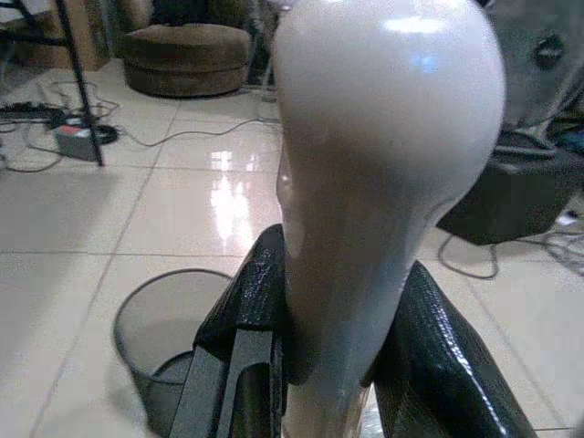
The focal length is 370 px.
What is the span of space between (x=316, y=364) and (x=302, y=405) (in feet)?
0.06

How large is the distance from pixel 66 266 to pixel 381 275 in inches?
42.75

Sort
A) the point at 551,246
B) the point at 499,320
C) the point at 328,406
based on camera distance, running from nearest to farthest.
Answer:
the point at 328,406, the point at 499,320, the point at 551,246

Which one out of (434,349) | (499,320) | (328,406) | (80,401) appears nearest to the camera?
(434,349)

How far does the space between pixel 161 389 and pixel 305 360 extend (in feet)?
1.89

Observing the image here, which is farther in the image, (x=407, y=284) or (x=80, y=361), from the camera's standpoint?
(x=80, y=361)

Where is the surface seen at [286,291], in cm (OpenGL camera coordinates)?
(-0.1, -1.2, -6.4)

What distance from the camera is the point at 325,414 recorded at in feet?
0.26

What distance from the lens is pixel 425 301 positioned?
62 millimetres

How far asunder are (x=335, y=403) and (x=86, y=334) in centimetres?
90.5

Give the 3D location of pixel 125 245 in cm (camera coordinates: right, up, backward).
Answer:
(-47.4, -7.0, -103.6)

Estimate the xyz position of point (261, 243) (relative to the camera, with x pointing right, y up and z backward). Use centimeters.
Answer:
(-0.7, -0.4, -7.3)

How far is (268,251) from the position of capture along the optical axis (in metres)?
0.07

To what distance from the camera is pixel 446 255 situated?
1166 mm

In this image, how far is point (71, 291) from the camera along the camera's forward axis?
0.90m

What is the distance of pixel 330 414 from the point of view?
7.9cm

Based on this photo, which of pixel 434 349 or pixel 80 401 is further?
pixel 80 401

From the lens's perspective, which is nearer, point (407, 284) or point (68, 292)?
point (407, 284)

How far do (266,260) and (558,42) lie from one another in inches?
50.41

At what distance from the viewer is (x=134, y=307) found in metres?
0.63

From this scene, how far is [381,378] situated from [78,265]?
3.499ft

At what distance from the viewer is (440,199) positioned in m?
0.06

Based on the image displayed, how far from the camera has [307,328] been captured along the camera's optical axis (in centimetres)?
6.3
